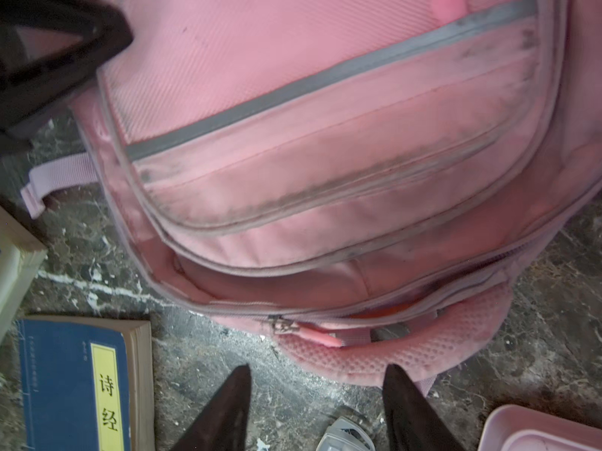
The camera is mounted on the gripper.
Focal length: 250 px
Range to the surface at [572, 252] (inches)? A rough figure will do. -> 6
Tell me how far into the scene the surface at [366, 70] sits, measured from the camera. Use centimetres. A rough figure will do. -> 12
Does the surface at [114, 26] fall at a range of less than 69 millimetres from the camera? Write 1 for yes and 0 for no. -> 0
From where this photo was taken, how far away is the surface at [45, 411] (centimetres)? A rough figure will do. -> 24
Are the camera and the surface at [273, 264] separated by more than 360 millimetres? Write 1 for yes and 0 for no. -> 0
